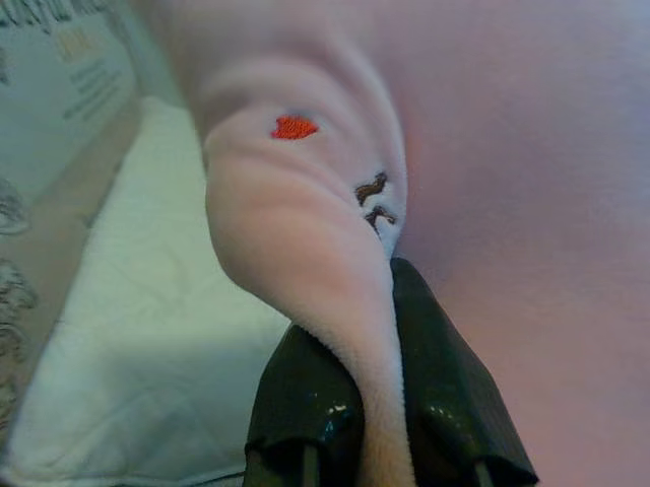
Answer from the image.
please estimate depth for point 57,420
Options: 56.3 cm | 37.0 cm
37.0 cm
Estimate how far from the lens point 455,41 is.
Options: 16.1 cm | 9.6 cm
9.6 cm
Is point 133,454 or point 496,58 the nearer one?
Options: point 496,58 | point 133,454
point 496,58
Compared with point 88,449, is point 401,72 farther from the camera?
Options: No | Yes
No
Between point 88,449 and point 496,58, how far is it?
Options: 43.2 cm | 67.1 cm
43.2 cm
